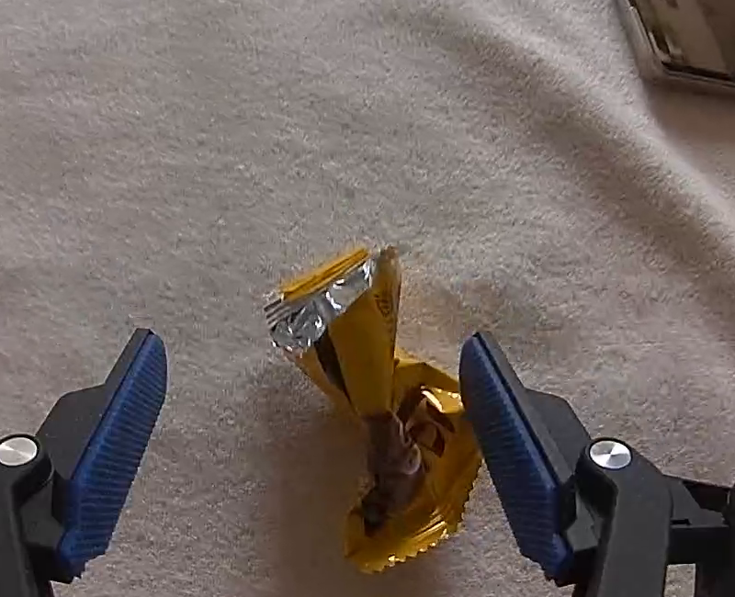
[request] depth from camera for the point at (137, 422)
A. 10 cm
B. 18 cm
C. 5 cm
D. 3 cm
[reply] A
[request] Can you measure the yellow foil wrapper at (385, 411) to the point at (680, 61)?
A. 7 cm
B. 11 cm
C. 18 cm
[reply] C
[request] The point at (159, 265) or the yellow foil wrapper at (385, 411), which one's closer?
A. the yellow foil wrapper at (385, 411)
B. the point at (159, 265)
[reply] A
[request] From this vantage point, how far off is the point at (452, 32)?
A. 30 cm
B. 19 cm
[reply] B
[request] Taking depth into account, what's the distance between the point at (732, 254) and the point at (137, 422)?
A. 5 cm
B. 3 cm
C. 10 cm
D. 18 cm
[reply] D
[request] How far is the point at (732, 254) from where the picture was taken?
A. 8 cm
B. 16 cm
C. 64 cm
D. 32 cm
[reply] B
[request] Estimate the distance between the camera and the point at (638, 296).
A. 9 cm
B. 16 cm
[reply] B
